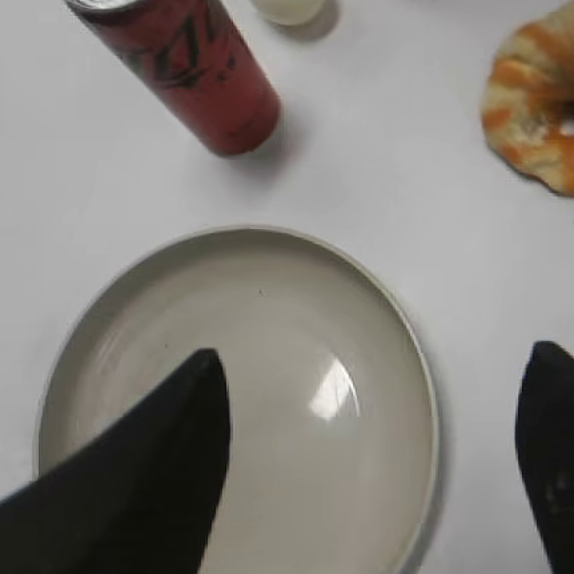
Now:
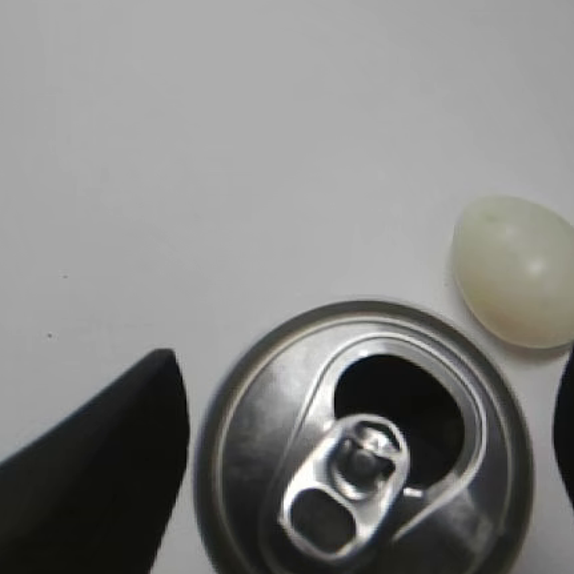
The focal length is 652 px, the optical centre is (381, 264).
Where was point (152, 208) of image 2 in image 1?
[85, 37]
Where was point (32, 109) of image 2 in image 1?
[2, 11]
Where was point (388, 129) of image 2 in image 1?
out of view
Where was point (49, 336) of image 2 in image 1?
[47, 121]
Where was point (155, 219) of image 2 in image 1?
[88, 42]
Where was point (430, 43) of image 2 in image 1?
out of view
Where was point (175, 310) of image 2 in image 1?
[113, 85]
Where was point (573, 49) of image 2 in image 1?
out of view
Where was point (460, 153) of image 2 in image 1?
out of view
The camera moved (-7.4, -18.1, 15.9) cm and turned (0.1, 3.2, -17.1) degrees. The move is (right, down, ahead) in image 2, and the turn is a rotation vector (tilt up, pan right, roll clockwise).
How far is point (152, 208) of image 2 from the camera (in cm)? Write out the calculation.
Match in image 1: (85, 37)
Lens distortion: small
Corrected for the turn = (85, 37) rotated by (-0.1, -3.2, 17.1) degrees = (123, -51)
Parallax in y = -51 − 208 = -259 px
Pixels from centre = -51 − 264 = -315 px
Depth = (focal length × move down − pixels from centre × move ahead) ÷ parallax = (652 × (-18.1) − (-315) × 15.9) ÷ (-259) = (-11801.2 − (-5008.5)) ÷ (-259) = -6792.7 ÷ (-259) = 26.2 cm
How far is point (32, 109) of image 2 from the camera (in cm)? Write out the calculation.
Match in image 1: (2, 11)
Lens distortion: small
Corrected for the turn = (2, 11) rotated by (-0.1, -3.2, 17.1) degrees = (48, -104)
Parallax in y = -104 − 109 = -213 px
Pixels from centre = -104 − 264 = -368 px
Depth = (focal length × move down − pixels from centre × move ahead) ÷ parallax = (652 × (-18.1) − (-368) × 15.9) ÷ (-213) = (-11801.2 − (-5851.2)) ÷ (-213) = -5950 ÷ (-213) = 27.9 cm
